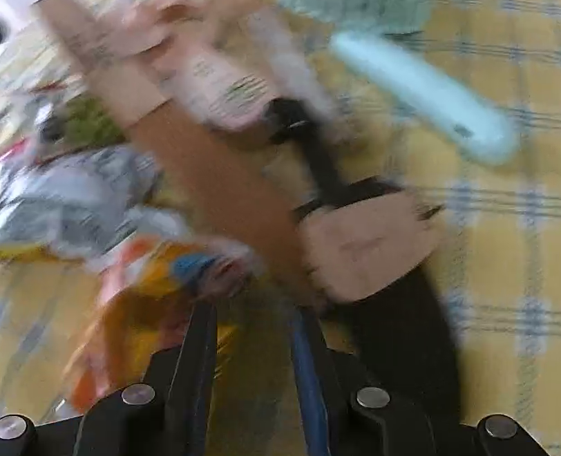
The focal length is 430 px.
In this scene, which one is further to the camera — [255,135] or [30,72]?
[30,72]

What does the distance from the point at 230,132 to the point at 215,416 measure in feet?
0.39

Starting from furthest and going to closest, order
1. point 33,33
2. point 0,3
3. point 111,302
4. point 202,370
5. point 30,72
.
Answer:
point 0,3 → point 33,33 → point 30,72 → point 111,302 → point 202,370

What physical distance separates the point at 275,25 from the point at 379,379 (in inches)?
7.69

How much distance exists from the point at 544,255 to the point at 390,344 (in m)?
0.07

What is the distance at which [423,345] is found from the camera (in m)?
0.12

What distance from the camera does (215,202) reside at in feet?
0.53

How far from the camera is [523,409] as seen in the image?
0.11 meters

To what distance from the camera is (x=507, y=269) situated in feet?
0.45

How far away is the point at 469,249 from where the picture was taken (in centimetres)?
14.6

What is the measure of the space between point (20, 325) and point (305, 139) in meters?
0.16

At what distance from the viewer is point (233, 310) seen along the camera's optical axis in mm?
158

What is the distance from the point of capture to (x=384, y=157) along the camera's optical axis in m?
0.17

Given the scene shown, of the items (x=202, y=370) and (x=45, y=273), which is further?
(x=45, y=273)

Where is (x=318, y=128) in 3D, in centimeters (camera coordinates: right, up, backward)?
(1.6, 4.2, -17.7)

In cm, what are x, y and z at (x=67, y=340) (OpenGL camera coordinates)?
(-9.3, -5.1, -16.6)

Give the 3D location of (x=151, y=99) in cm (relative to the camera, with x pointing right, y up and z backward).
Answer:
(-6.2, 6.2, -19.2)

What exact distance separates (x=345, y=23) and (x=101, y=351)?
0.17 metres

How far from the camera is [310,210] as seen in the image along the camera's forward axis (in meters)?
0.15

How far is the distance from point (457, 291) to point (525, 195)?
0.05m

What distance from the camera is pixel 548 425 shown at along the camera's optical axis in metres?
0.11

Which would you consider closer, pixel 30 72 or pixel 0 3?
pixel 30 72

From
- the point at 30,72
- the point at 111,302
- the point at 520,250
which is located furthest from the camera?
the point at 30,72
